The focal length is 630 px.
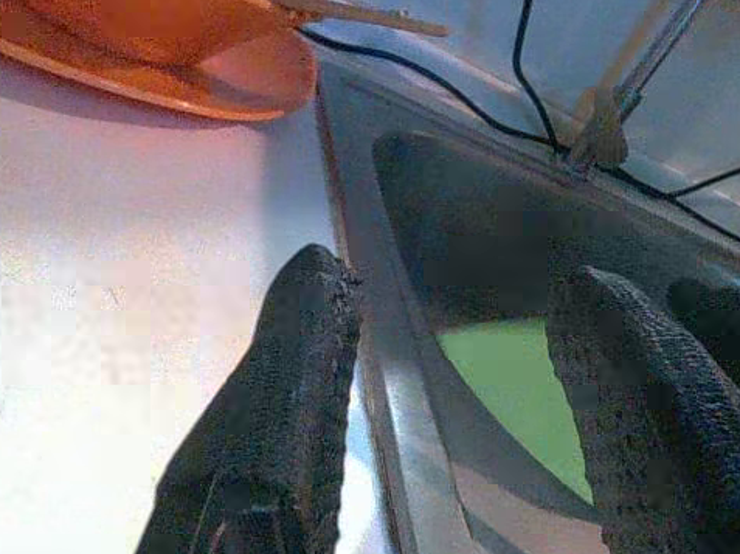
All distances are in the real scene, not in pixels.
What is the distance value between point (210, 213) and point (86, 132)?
0.178 ft

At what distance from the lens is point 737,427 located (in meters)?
0.062

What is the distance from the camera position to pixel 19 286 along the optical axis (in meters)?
0.174

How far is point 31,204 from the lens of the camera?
199 millimetres

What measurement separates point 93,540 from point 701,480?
0.391ft

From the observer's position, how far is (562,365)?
0.328ft

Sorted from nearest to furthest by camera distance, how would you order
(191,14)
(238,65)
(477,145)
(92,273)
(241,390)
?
(241,390), (92,273), (191,14), (238,65), (477,145)

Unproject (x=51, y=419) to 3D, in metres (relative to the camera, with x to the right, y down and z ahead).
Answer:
(-0.073, 0.033, 0.149)

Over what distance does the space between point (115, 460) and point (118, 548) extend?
22 millimetres

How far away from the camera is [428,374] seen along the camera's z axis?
0.233m

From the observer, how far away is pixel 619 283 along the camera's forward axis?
3.49 inches

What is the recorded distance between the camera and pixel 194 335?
0.189 metres

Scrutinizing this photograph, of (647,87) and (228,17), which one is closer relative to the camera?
(228,17)

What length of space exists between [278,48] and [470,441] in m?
0.265

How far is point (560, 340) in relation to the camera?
0.099m

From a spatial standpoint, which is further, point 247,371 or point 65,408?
point 65,408

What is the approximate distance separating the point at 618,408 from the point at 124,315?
0.147 meters

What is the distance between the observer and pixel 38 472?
13.9cm

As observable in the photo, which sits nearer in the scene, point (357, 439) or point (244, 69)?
point (357, 439)

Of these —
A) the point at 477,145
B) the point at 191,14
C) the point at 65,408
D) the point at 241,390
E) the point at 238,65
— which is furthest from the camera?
the point at 477,145

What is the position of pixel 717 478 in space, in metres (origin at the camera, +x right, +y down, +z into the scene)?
(0.034, 0.020, 0.059)

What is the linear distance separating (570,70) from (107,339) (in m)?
0.499

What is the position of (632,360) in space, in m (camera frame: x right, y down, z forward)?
(0.032, 0.010, 0.074)
